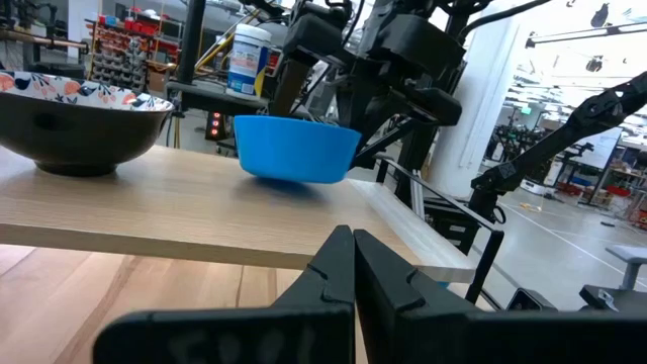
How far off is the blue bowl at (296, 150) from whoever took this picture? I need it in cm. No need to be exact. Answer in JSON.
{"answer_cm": 26}
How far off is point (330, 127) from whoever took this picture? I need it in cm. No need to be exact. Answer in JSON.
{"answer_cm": 26}
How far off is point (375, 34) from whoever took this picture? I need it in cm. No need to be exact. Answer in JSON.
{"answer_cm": 30}
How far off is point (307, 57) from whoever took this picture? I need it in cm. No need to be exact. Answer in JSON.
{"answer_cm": 33}
